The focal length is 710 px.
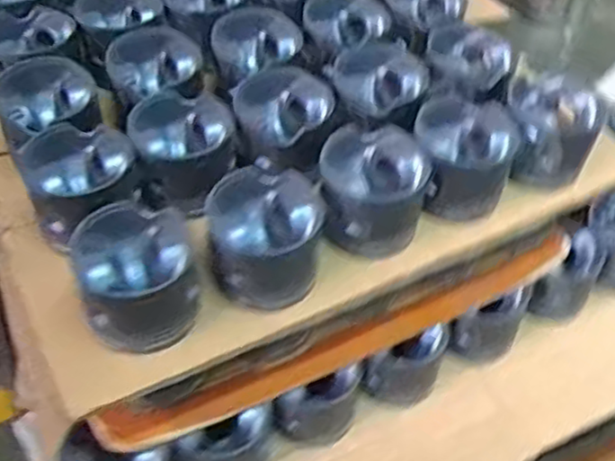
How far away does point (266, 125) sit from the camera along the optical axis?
625mm

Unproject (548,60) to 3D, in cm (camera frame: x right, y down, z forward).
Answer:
(45.4, -32.1, 135.1)

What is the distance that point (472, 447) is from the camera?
0.658m

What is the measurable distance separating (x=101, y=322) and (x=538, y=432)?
0.418 metres

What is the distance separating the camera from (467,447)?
65.9 centimetres

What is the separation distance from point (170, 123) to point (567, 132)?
1.161ft

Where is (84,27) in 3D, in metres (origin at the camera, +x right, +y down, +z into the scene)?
(-0.222, -0.203, 0.708)

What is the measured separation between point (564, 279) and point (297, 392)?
0.308 m

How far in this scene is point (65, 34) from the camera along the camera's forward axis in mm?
684

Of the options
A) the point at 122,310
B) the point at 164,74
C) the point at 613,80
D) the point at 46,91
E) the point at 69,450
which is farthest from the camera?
the point at 613,80

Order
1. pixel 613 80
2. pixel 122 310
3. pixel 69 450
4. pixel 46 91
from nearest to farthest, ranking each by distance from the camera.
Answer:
pixel 122 310, pixel 69 450, pixel 46 91, pixel 613 80

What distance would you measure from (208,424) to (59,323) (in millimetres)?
154

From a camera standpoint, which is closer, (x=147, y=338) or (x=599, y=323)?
(x=147, y=338)

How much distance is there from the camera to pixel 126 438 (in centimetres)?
58.1

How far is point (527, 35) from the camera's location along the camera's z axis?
135.6 centimetres

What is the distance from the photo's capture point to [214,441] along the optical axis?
0.609 meters

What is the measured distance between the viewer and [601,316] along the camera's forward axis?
778mm

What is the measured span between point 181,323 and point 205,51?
0.288m

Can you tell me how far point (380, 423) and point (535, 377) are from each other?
16.6 centimetres

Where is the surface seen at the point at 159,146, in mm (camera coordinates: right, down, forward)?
(-125, -72, 603)

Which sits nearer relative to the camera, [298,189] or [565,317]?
[298,189]

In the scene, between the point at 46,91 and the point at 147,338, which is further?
the point at 46,91

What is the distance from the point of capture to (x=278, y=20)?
728mm
